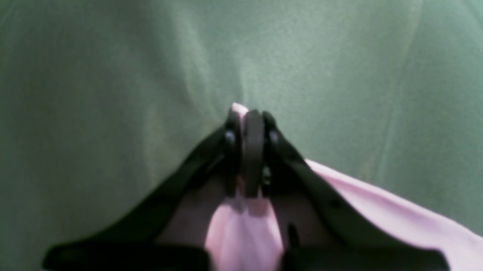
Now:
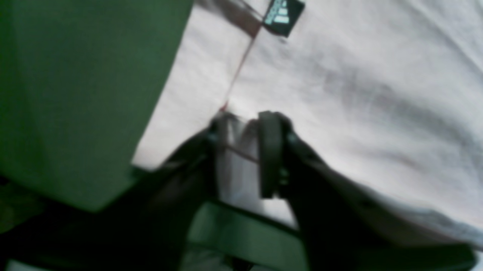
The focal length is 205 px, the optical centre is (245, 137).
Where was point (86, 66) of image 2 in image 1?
out of view
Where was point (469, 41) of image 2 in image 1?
out of view
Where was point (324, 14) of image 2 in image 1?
out of view
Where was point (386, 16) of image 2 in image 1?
out of view
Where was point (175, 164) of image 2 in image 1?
on the gripper
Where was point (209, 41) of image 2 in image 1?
out of view
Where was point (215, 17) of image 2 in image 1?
out of view
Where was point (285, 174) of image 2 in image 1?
on the gripper
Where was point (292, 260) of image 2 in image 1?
out of view
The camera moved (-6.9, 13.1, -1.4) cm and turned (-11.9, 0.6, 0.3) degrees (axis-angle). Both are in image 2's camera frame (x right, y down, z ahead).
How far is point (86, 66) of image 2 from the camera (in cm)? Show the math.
Match in image 1: out of view, so can't triangulate
Depth by eye ~ 11.6 cm
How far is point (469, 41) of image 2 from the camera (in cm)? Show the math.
Match in image 1: out of view, so can't triangulate
Depth by eye ~ 14.1 cm
